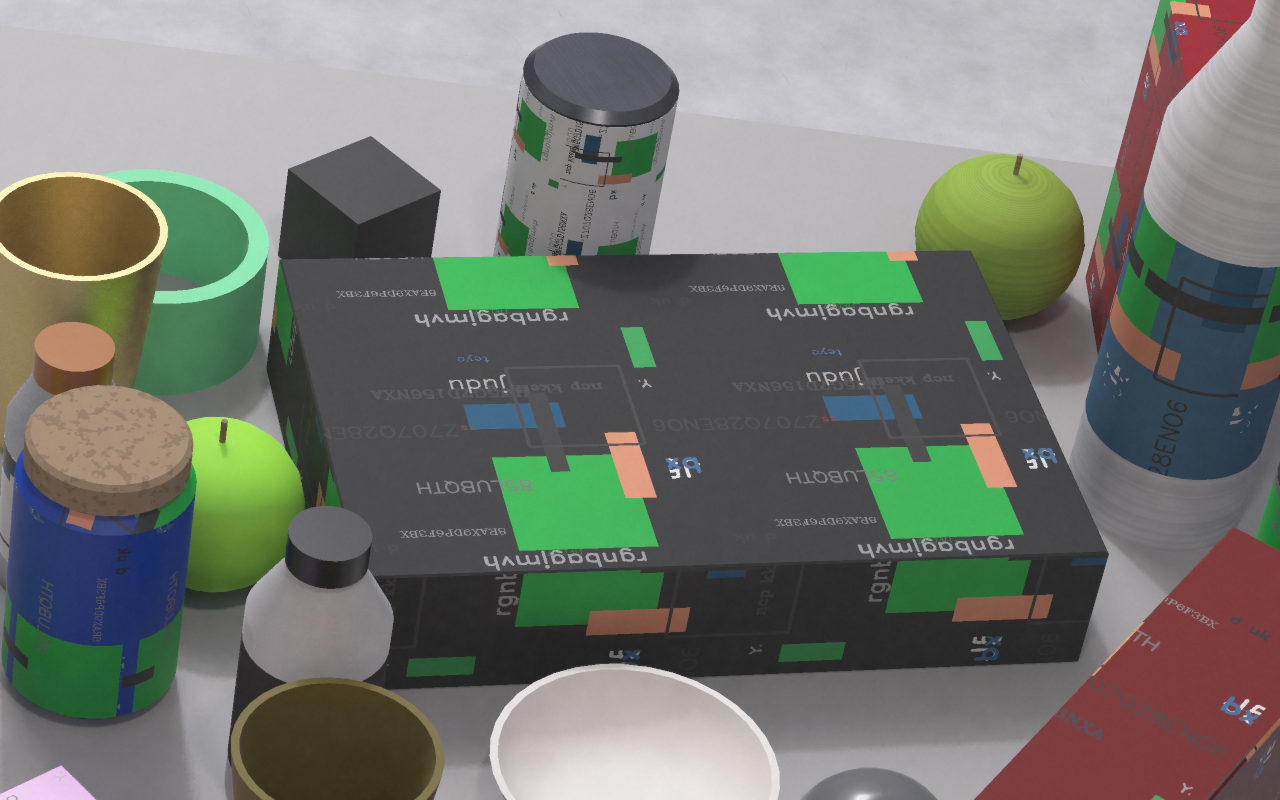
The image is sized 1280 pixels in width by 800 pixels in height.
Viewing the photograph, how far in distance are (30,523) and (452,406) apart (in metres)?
0.206

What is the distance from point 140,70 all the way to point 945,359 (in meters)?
0.419

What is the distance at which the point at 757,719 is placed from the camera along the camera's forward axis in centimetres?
162.3

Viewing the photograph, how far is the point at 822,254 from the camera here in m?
1.770

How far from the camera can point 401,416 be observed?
1.643 metres

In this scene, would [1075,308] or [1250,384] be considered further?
[1075,308]

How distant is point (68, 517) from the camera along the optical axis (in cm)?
150.5

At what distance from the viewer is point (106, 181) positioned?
5.414 feet

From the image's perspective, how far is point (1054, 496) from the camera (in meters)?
1.665

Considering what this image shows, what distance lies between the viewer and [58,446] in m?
1.508

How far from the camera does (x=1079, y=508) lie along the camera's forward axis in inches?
65.40

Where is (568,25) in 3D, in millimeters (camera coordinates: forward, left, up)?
(3112, 53, 279)

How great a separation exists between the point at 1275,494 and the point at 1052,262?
24.0 cm

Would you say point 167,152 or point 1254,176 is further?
point 167,152

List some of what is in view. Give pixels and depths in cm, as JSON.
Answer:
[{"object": "box", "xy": [685, 462], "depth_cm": 164.7}, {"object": "block", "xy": [358, 206], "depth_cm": 176.8}]

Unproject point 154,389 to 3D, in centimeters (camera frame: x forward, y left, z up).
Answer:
(172.2, 20.0, 0.4)

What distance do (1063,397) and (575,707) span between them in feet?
1.083
